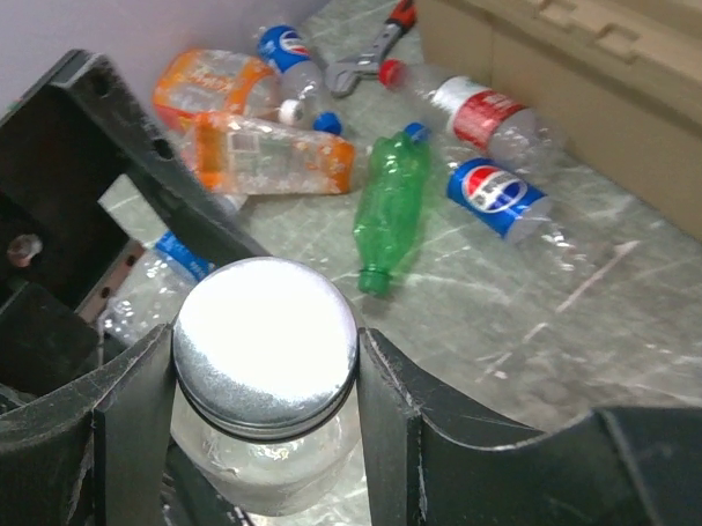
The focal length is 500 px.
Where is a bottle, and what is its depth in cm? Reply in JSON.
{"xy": [389, 208], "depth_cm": 48.1}
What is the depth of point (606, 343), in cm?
42.5
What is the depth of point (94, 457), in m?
0.08
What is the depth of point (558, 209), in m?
0.48
